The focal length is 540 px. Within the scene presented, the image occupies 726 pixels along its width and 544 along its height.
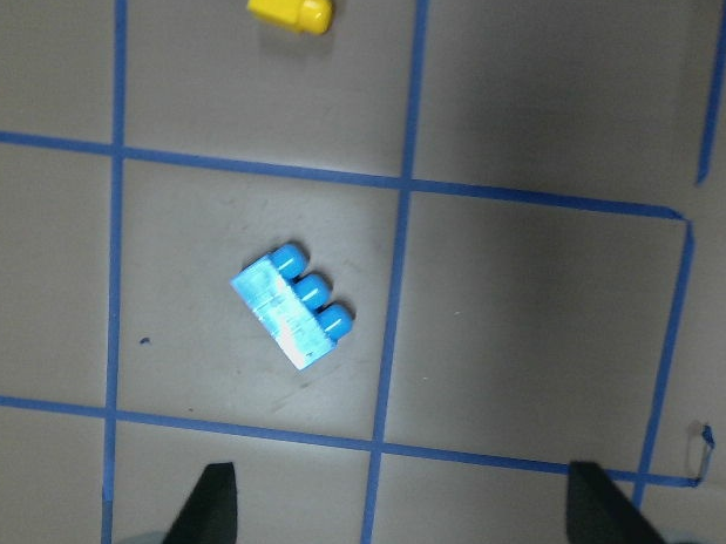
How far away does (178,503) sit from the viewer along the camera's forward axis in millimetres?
493

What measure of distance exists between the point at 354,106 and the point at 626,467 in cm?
39.3

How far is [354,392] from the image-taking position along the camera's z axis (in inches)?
18.60

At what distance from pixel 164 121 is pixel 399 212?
20.2cm

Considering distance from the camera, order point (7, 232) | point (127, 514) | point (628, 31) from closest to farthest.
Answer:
1. point (628, 31)
2. point (7, 232)
3. point (127, 514)

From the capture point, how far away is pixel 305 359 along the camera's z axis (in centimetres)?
43.9

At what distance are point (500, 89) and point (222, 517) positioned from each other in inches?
15.15

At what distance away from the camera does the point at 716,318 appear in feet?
1.496

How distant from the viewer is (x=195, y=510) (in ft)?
0.393

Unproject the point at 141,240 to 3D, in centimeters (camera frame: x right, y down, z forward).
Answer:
(-18.4, -2.6, 45.2)

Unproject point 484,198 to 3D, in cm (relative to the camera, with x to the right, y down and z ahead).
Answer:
(9.9, -6.0, 44.1)

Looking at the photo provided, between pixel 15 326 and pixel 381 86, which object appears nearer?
pixel 381 86

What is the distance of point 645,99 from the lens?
42.5 cm

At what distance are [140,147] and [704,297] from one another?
48.2cm

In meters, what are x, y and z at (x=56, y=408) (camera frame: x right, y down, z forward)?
(-0.270, 0.121, 0.479)

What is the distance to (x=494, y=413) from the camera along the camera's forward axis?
47.4cm

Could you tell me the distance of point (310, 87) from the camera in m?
0.428

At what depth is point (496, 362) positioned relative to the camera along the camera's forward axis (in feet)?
1.527

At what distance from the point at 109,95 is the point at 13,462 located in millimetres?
337

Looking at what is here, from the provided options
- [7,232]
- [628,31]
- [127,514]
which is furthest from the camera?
[127,514]

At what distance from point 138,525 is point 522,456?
0.355 metres

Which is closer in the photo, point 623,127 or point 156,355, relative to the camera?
point 623,127
